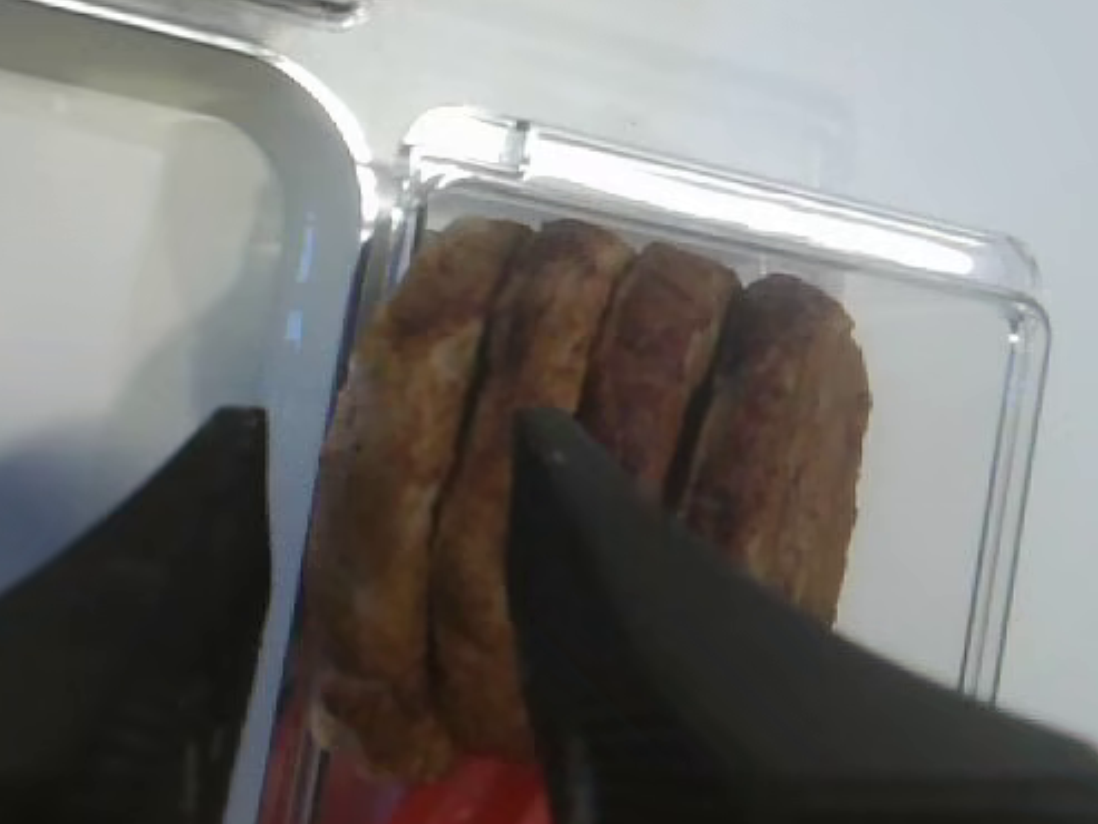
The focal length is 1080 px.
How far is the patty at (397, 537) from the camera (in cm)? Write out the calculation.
Actual size ≈ 8.0 cm
Edge pixels: (365, 761), (441, 234)
Size in the image = √((441 - 365)² + (761 - 234)²) = 532 px
Distance = focal length × actual size / size in the image = 1080 × 8.0 / 532 = 16.2 cm
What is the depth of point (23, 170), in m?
0.199
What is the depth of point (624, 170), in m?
0.204
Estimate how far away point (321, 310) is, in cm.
19.9
